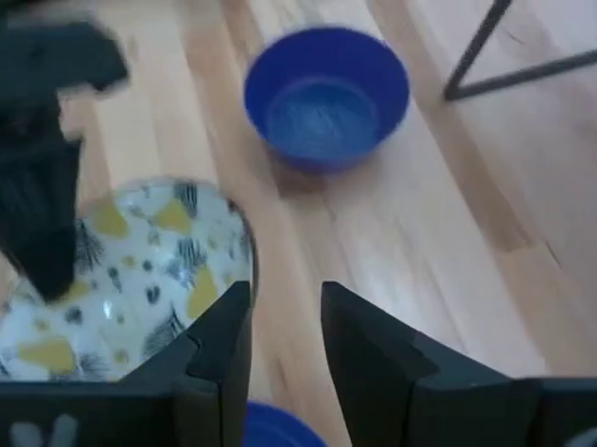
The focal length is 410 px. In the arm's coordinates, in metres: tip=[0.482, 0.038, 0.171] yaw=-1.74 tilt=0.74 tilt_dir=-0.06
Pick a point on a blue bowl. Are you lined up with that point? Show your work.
Blue bowl: at (327, 82)
Where the gripper would land if lowered straight down: (290, 348)
Error right in the image ≈ 0.038 m
Error up in the image ≈ 0.208 m
Image right, in the arm's axes = (cos(yaw), sin(yaw)) = (cos(-1.74), sin(-1.74)) = (-0.168, -0.986)
Image up, in the arm's axes = (-sin(yaw), cos(yaw)) = (0.986, -0.168)
Move = error right · image right + error up · image up = 0.038 · (-0.168, -0.986) + 0.208 · (0.986, -0.168) = (0.199, -0.072) m
Target = tip + move = (0.482, 0.038) + (0.199, -0.072) = (0.681, -0.034) m
Length of the move = √(0.199² + (-0.072)²) = 0.212 m
Lined up (within 0.02 m)? 0.212 ≥ 0.02, so no
